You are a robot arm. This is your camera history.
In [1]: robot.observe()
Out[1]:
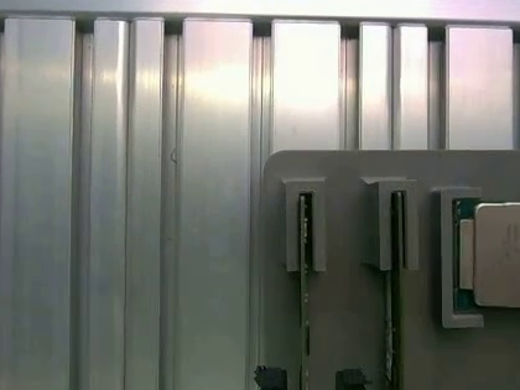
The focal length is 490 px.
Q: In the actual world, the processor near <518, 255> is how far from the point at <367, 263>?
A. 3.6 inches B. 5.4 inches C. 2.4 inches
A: C
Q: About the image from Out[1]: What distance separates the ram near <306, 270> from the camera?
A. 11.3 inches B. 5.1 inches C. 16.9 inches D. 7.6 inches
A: D
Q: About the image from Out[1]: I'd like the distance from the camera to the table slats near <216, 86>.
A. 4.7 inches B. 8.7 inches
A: B
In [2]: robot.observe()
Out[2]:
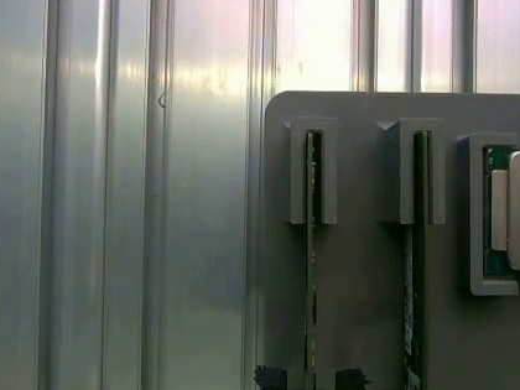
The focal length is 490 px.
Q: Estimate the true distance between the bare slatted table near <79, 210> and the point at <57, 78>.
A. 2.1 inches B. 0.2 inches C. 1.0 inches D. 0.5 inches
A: A
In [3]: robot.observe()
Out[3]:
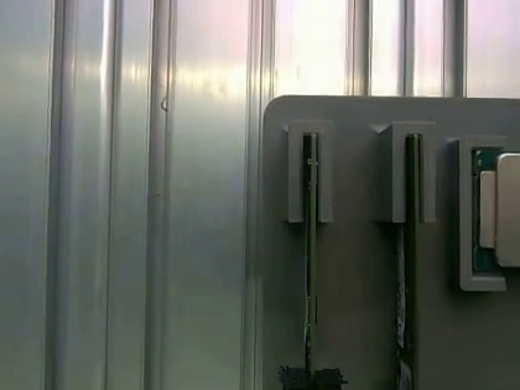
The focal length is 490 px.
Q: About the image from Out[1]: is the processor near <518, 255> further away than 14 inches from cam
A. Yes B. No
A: B
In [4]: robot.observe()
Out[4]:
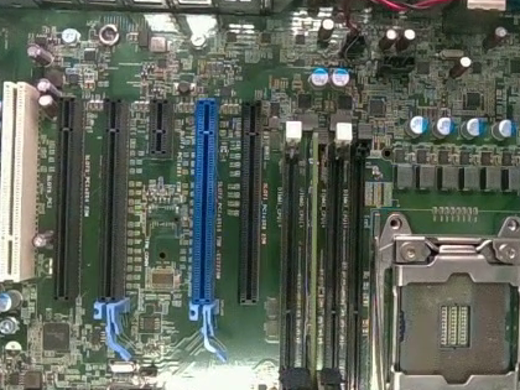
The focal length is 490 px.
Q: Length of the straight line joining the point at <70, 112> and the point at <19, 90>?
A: 0.9 inches
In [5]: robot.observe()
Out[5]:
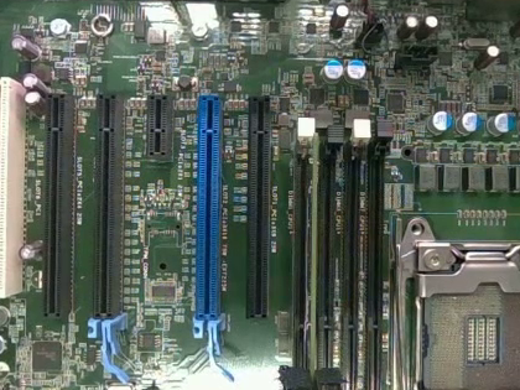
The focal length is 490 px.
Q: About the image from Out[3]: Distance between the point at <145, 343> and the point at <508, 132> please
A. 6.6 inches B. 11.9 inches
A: A
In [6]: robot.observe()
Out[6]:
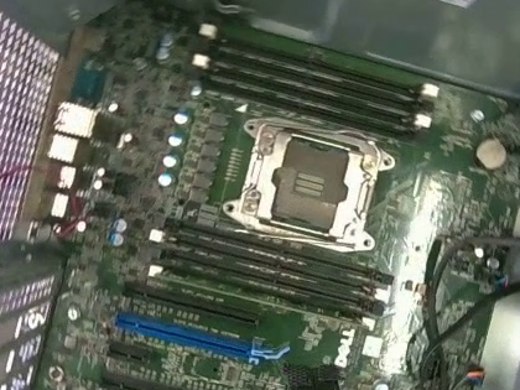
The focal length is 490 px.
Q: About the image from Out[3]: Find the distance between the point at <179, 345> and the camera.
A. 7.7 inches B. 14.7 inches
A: A
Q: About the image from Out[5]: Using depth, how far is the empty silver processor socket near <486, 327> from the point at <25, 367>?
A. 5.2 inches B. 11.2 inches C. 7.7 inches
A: C
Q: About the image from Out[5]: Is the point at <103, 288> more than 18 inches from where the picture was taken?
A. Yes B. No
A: B
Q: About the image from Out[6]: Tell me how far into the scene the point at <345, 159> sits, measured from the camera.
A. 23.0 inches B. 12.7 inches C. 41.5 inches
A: B
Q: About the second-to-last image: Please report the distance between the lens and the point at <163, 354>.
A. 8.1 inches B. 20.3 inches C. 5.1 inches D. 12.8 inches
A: A
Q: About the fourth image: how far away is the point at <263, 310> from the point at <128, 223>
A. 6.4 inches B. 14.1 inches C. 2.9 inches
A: C
